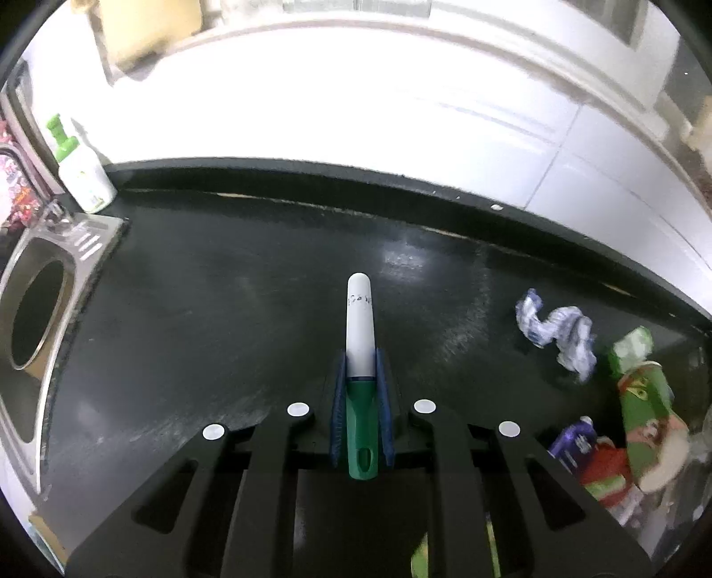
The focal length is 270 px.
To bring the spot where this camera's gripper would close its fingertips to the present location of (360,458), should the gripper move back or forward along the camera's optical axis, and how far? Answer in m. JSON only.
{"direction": "back", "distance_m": 0.029}

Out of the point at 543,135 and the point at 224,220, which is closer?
the point at 543,135

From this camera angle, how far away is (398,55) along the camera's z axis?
130mm

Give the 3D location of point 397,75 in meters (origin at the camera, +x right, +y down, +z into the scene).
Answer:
(0.028, -0.147, 0.145)

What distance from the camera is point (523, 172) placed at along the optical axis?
0.182m

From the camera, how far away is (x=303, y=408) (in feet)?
0.262

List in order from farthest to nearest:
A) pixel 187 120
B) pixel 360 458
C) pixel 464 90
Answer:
pixel 187 120 → pixel 464 90 → pixel 360 458

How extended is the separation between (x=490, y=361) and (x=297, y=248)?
0.184m

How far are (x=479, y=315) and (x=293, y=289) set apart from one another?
0.151m

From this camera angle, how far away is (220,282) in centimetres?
21.2

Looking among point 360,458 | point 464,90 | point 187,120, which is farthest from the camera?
point 187,120

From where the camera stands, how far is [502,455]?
0.180 feet

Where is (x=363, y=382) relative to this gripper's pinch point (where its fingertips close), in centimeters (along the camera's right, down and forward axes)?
(0.3, 0.5, -1.8)

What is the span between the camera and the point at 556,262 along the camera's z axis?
234 mm

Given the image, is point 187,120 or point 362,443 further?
point 187,120

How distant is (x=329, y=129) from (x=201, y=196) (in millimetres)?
172

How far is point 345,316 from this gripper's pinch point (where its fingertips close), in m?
0.074

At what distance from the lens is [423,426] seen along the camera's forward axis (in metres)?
0.073

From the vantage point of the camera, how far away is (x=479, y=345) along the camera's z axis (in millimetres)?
194

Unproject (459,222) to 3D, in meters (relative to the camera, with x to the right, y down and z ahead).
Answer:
(0.093, -0.060, 0.232)

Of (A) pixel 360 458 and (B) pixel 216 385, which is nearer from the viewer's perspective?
(A) pixel 360 458

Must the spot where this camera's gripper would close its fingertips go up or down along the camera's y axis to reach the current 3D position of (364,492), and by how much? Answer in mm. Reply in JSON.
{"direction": "down", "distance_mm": 97}

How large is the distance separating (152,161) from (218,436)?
348mm

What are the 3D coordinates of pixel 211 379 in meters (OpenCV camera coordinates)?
(-0.107, 0.066, 0.172)

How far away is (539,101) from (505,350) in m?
0.193

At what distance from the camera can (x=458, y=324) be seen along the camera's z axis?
0.662 feet

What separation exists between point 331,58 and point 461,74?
90 millimetres
